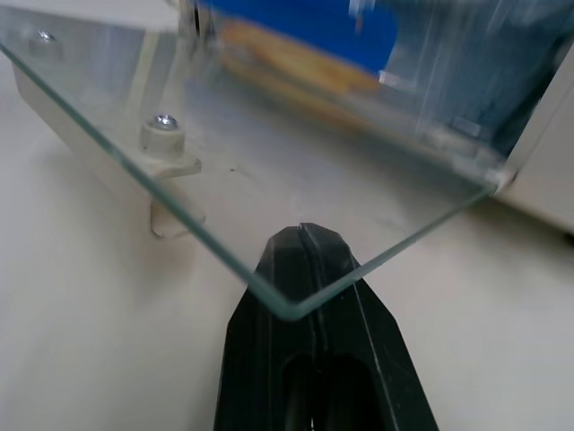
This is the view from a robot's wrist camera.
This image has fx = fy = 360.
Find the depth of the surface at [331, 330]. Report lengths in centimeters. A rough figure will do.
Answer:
About 6 cm from the camera.
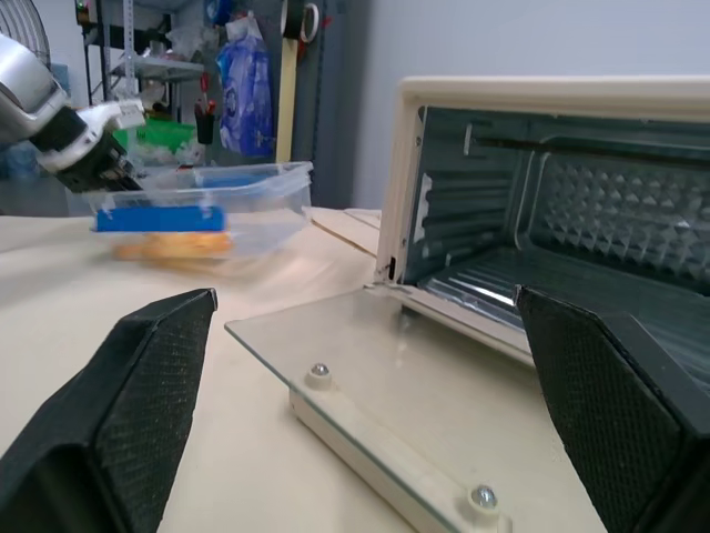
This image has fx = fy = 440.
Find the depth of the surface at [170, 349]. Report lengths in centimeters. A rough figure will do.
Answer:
About 8 cm from the camera.
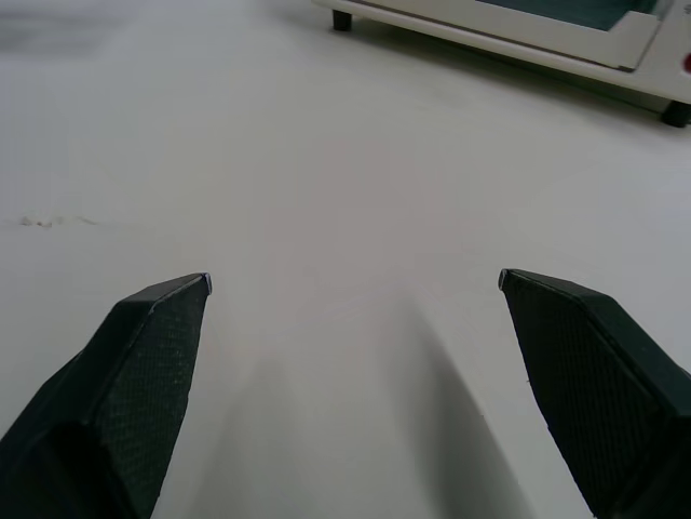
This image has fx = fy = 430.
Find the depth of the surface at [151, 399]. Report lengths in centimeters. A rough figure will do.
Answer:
About 7 cm from the camera.
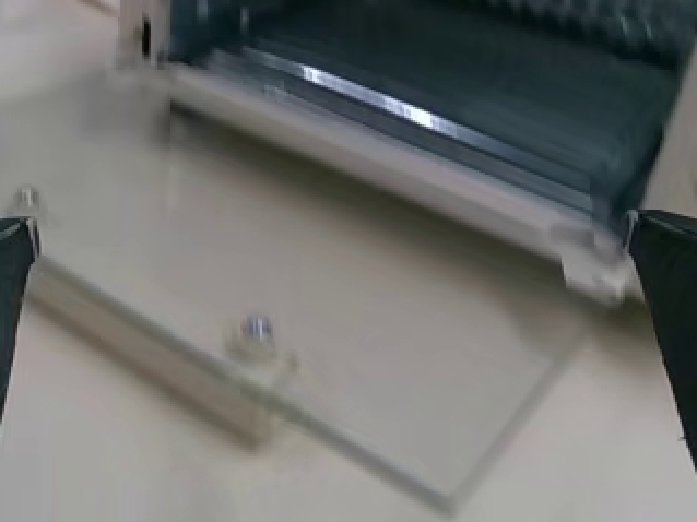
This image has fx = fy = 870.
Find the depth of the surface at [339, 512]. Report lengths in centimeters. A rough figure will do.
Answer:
About 24 cm from the camera.
